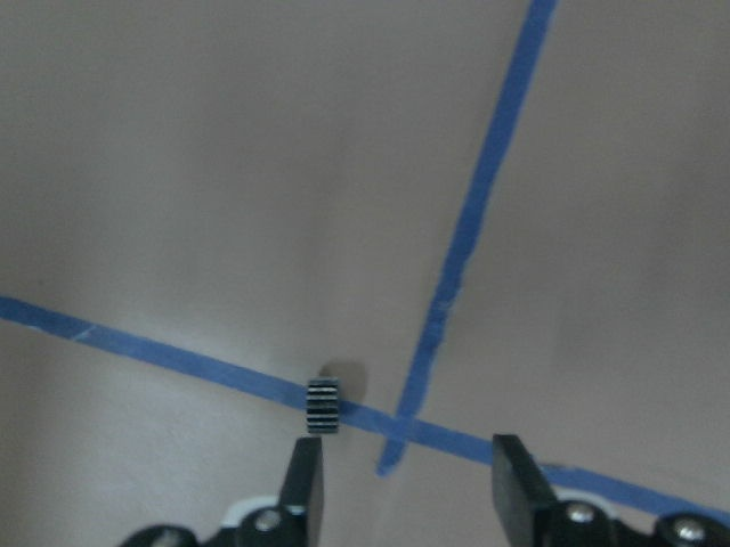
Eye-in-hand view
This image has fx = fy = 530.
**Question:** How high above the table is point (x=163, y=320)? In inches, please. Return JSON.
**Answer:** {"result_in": 0.0}

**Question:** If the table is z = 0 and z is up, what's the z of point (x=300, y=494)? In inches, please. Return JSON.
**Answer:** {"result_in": 3.8}

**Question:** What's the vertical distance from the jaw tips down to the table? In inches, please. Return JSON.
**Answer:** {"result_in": 2.3}

